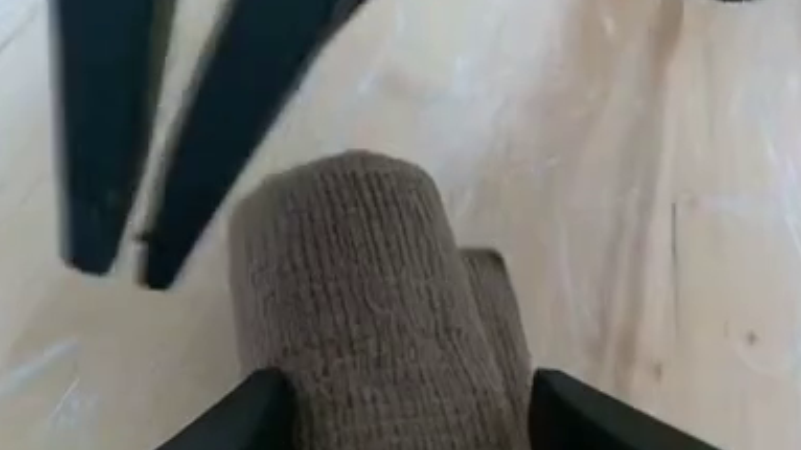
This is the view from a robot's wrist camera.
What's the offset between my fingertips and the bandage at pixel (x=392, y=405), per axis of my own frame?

left by 3mm, up by 3mm and back by 4mm

